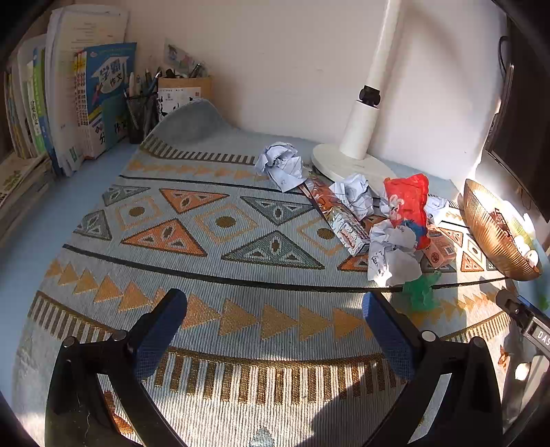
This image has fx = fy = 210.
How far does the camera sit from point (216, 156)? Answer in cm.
Point (216, 156) sits about 29.1 cm away.
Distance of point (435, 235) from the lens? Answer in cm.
About 20.6 cm.
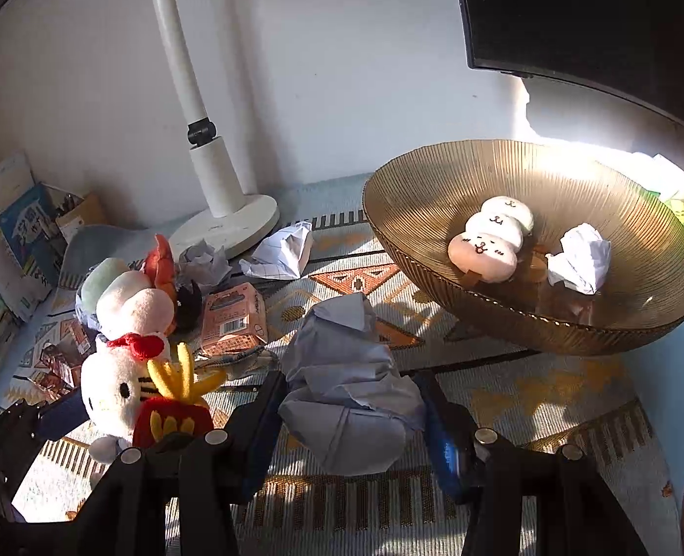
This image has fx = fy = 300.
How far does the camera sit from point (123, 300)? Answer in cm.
Point (123, 300) sits about 17.3 cm away.
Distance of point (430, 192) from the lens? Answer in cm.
About 27.1 cm.
